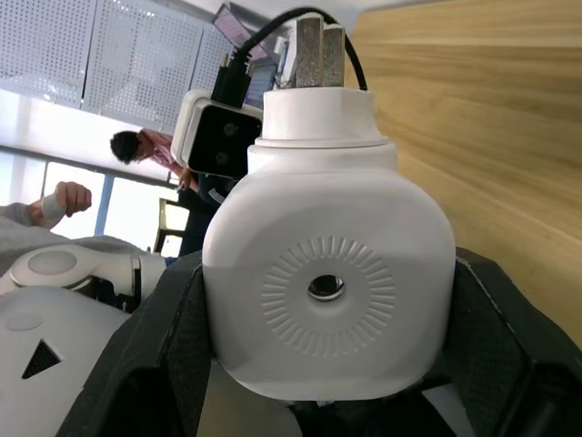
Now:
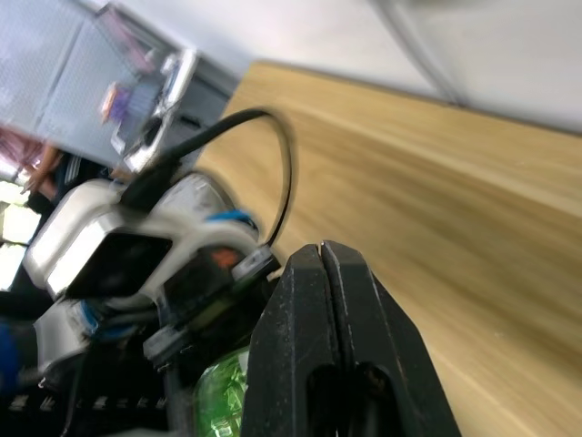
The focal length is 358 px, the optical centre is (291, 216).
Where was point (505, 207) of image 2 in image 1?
out of view
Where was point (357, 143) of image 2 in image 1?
[481, 57]
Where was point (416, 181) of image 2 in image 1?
[557, 76]
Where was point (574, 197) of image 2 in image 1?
out of view
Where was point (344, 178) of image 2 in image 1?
[468, 98]
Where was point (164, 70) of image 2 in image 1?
[276, 52]
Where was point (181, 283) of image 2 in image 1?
hidden
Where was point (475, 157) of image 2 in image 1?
out of view
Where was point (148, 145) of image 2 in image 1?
hidden
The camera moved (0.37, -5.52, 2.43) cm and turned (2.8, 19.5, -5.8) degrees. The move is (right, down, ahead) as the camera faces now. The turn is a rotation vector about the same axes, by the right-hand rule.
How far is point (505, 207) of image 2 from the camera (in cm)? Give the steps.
In image 1: out of view, so can't triangulate
Depth ≈ 29.4 cm
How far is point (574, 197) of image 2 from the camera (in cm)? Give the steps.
In image 1: out of view, so can't triangulate
Depth ≈ 26.1 cm
